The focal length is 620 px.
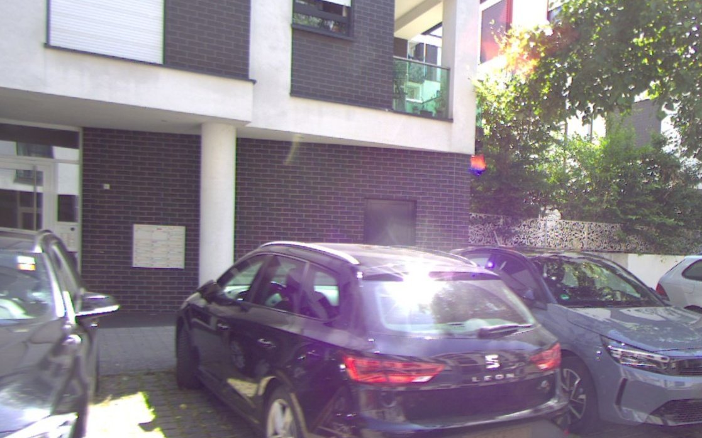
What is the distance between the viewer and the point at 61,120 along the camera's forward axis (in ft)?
36.5

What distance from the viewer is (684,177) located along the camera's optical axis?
14.4 meters

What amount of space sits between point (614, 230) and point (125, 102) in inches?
392

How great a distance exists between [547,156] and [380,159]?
263 inches

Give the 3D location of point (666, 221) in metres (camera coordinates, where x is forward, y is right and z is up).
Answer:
(14.22, 7.67, -0.02)

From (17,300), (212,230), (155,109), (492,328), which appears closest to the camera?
(492,328)

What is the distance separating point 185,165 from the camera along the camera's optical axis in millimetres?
11336

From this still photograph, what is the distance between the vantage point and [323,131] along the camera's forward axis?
1064 cm

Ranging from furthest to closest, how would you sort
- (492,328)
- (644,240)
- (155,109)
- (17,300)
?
(644,240)
(155,109)
(17,300)
(492,328)

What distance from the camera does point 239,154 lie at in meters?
11.5

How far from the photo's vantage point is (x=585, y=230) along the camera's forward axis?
14.0 meters

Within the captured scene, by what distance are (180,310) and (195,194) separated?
2195 mm

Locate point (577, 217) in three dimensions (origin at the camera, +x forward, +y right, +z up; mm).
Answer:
(13128, 4980, 67)

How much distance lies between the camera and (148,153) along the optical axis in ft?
37.1

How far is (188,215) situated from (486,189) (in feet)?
18.2

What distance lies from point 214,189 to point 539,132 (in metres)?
6.76

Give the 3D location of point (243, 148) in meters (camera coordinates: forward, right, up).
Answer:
(11.38, -1.83, 1.16)

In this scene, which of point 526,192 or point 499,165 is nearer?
point 499,165

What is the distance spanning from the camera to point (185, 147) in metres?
11.3

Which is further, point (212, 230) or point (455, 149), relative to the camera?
point (455, 149)

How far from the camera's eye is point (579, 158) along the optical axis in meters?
14.2

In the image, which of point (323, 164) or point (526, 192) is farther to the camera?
point (526, 192)

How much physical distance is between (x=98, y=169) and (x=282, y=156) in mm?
3004
